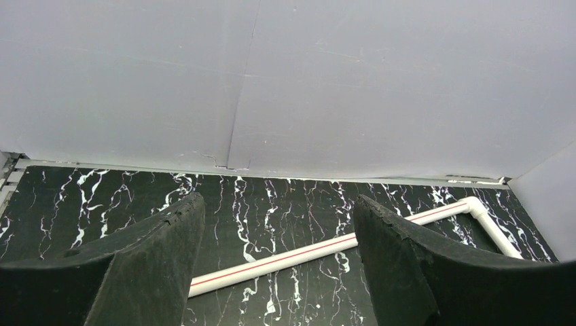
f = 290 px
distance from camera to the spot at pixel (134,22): 14 inches
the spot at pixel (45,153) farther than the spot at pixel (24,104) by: 3 inches
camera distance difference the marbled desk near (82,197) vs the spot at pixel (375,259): 15 inches
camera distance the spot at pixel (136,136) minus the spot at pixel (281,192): -4 inches
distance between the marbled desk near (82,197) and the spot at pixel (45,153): 5 inches
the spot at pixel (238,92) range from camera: 18 inches
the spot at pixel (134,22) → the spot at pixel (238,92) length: 6 inches
